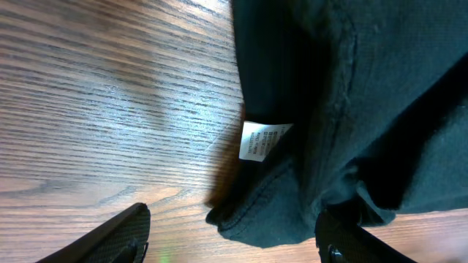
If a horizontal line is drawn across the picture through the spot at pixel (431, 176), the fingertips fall below it.
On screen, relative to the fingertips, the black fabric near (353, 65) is higher.
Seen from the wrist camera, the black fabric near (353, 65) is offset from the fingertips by 1.7in right.
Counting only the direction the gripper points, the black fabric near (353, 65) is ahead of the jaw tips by 0.7in.
